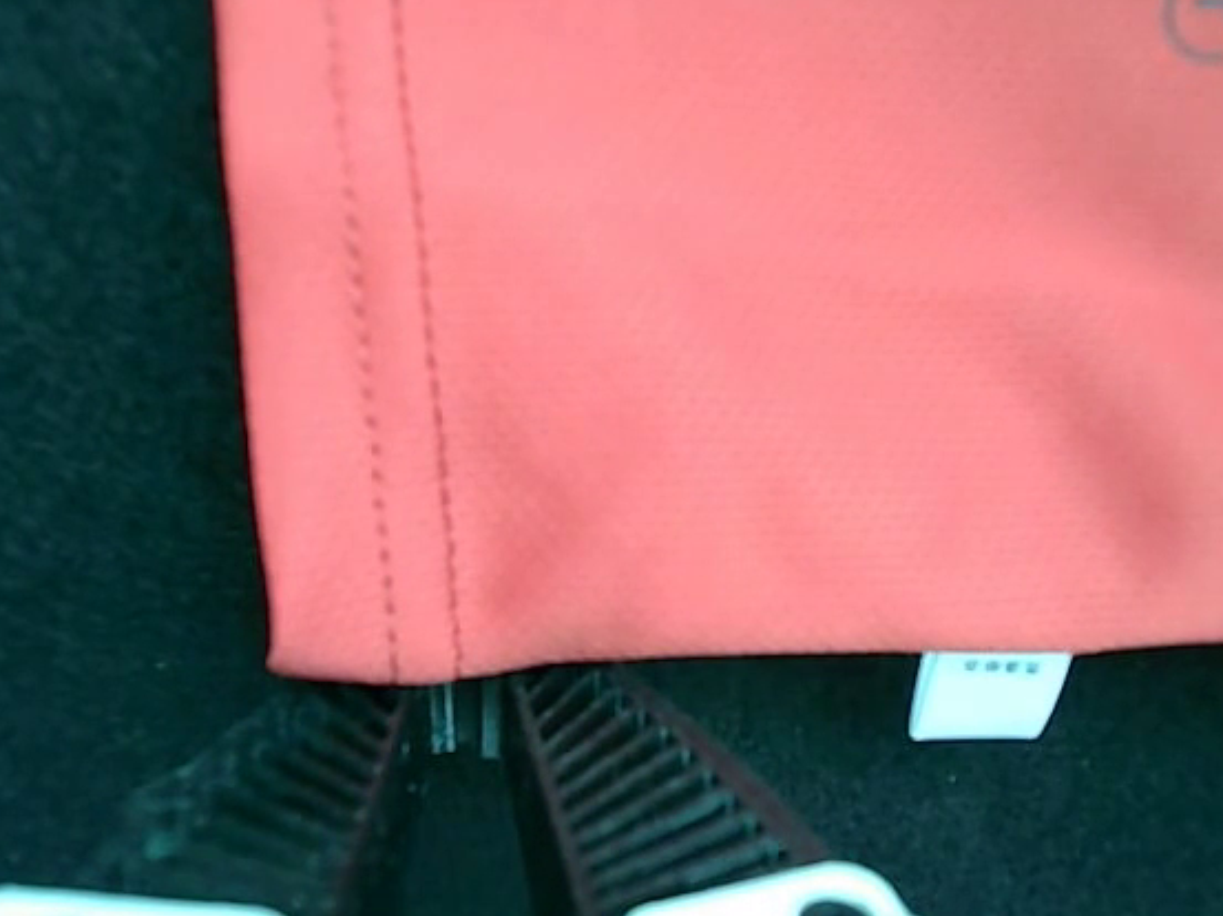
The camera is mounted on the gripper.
What's the depth of the small smooth white tag in this frame?
Around 4.6 in
How long is the small smooth white tag?
Around 0.7 in
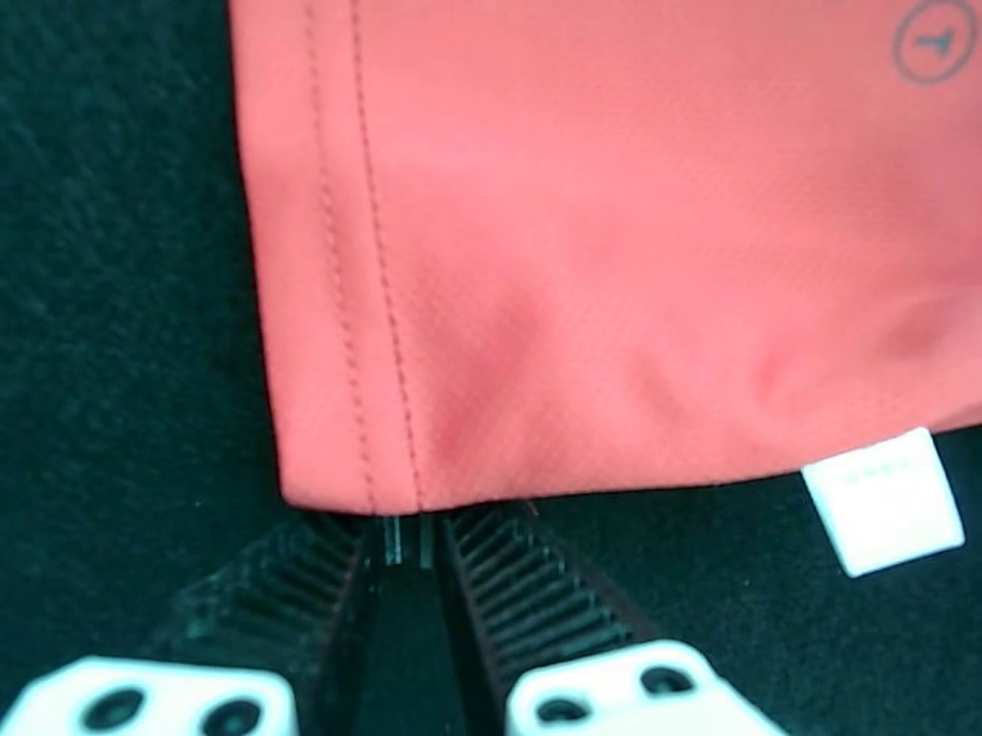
What's the depth of the white tag in this frame?
Around 4.8 in
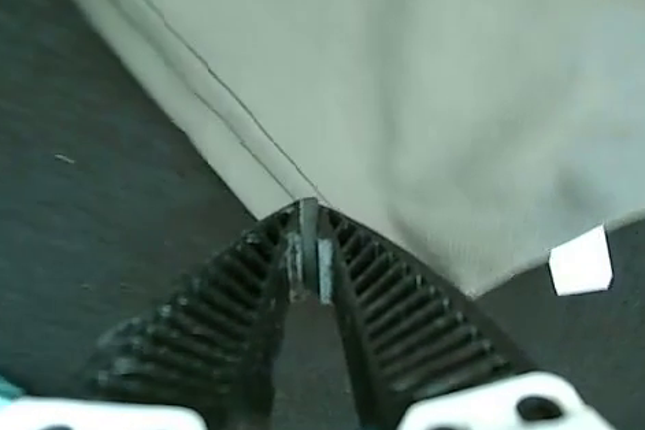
What's the depth of the small white tag in this frame?
Around 7.8 in
